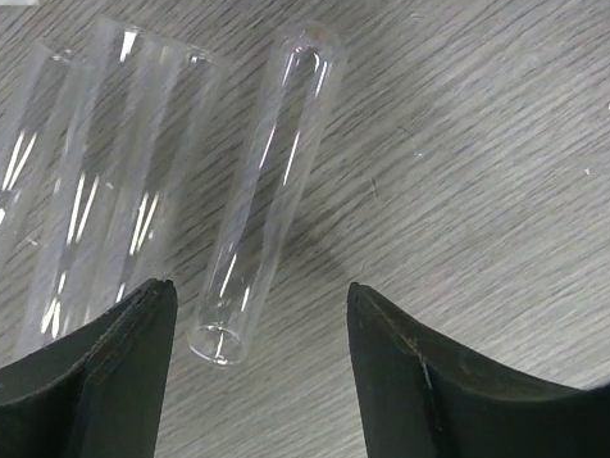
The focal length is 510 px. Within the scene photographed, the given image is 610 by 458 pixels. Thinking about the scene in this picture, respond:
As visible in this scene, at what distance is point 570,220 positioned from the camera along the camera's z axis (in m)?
0.15

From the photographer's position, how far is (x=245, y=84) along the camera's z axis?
142 mm

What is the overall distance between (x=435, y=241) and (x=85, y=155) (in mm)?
110

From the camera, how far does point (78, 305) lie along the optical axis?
0.17 metres

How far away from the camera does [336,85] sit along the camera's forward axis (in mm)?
142

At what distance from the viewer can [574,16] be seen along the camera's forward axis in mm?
136

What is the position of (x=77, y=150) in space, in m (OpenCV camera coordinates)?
(-0.069, -0.024, 0.148)

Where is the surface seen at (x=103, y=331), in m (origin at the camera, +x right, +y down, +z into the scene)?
(-0.041, 0.021, 0.099)

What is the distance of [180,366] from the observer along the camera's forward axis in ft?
0.56

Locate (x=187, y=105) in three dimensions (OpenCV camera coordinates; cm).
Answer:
(-3.4, -3.6, 14.4)

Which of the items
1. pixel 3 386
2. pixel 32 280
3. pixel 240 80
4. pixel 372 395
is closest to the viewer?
pixel 3 386

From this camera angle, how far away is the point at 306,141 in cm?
14.7

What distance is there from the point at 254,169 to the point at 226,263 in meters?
0.03

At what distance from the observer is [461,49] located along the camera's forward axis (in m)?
0.14

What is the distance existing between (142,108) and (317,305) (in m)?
0.08

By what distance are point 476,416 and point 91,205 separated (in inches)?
5.13

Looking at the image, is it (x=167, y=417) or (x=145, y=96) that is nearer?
(x=145, y=96)

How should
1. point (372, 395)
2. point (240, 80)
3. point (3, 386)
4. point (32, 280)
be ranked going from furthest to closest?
point (32, 280) > point (240, 80) > point (372, 395) > point (3, 386)

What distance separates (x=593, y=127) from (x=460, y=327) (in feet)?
0.23

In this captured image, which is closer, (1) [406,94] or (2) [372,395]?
(2) [372,395]

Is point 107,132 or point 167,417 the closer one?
point 107,132

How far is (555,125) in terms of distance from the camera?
0.15 m

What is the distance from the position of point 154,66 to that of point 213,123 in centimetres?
2.3
